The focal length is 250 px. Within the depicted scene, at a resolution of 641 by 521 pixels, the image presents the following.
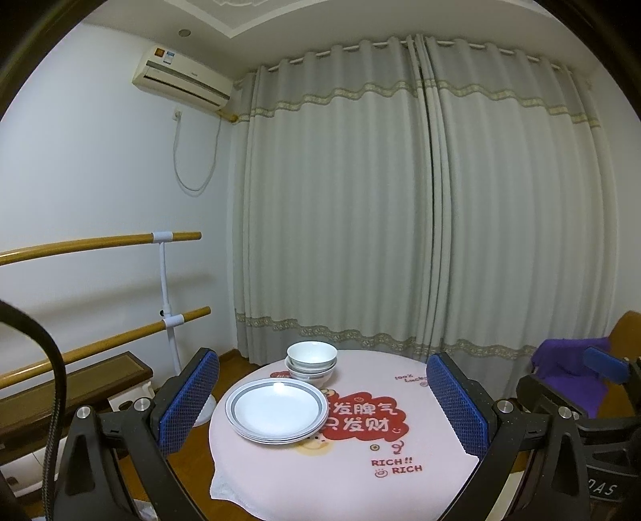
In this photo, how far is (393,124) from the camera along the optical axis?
1275 mm

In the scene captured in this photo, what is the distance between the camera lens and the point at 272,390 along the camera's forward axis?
1.685ft

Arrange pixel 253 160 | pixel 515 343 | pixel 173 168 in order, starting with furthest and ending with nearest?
pixel 253 160, pixel 173 168, pixel 515 343

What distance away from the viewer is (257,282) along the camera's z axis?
73.89 inches

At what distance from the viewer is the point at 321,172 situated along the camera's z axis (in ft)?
5.057

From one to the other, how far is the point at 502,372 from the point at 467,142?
1431 millimetres

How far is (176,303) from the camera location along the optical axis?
159.0 cm

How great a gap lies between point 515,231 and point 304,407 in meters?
1.396

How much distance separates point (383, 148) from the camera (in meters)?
1.352

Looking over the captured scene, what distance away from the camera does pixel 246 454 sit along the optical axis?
335mm

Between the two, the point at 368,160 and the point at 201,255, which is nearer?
the point at 368,160

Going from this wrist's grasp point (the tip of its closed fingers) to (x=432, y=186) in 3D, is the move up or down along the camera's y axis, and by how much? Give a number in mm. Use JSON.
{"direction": "up", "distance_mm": 548}

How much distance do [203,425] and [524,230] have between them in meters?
2.204

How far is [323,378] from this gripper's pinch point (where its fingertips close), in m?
0.484

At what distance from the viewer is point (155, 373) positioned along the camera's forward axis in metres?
1.372

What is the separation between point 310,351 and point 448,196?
109.8 centimetres

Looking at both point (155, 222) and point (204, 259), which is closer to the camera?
point (155, 222)

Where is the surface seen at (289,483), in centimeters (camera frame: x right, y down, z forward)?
(-4.6, 29.7, 28.5)

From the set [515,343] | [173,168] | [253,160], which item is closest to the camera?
[515,343]

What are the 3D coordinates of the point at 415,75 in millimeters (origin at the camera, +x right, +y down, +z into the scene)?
(570, -1226, 1085)

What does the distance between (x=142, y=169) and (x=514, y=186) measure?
2.234m

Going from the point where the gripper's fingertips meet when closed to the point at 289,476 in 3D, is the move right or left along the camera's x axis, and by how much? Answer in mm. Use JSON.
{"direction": "left", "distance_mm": 47}

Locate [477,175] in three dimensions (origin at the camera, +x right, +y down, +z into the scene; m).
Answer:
(0.866, -0.581, 1.133)

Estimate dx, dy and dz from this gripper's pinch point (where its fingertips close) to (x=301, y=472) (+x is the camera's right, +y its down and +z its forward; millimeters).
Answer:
(-29, 259, 179)

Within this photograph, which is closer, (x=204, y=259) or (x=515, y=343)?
(x=515, y=343)

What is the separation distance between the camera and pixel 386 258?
4.839 feet

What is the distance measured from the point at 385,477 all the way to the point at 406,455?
0.060 metres
